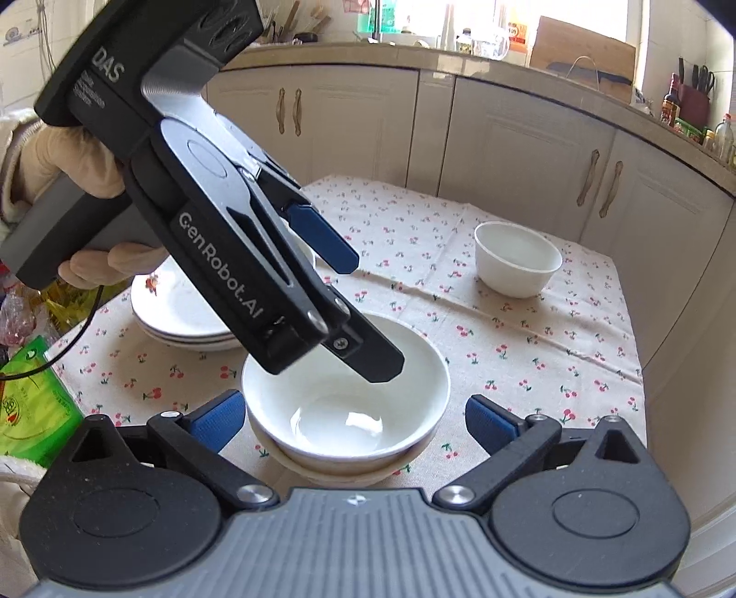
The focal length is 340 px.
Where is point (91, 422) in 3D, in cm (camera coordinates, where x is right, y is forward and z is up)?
(-7.3, 7.0, -2.9)

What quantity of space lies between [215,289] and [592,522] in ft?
0.32

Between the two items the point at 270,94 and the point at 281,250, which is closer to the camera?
the point at 281,250

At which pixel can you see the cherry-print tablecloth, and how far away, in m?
(506, 341), 0.306 m

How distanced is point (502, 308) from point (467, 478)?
317 millimetres

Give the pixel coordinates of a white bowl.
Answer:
[345, 405]

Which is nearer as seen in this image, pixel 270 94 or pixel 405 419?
pixel 405 419

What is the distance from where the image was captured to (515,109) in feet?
1.94

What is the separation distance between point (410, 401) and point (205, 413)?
0.301ft

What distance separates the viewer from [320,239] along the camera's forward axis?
20.1 cm

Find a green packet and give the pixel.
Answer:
(27, 405)

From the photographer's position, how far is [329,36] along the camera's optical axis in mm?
1049

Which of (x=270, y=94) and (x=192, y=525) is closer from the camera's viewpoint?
(x=192, y=525)

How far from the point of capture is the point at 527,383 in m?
0.27

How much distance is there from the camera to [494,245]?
39.6 centimetres

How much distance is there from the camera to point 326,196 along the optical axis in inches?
21.63

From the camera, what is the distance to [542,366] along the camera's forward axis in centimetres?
28.2

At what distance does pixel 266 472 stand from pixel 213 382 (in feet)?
0.30

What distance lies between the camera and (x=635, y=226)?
58.0 cm

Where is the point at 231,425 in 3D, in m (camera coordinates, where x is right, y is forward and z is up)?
(-0.043, 0.110, -0.038)
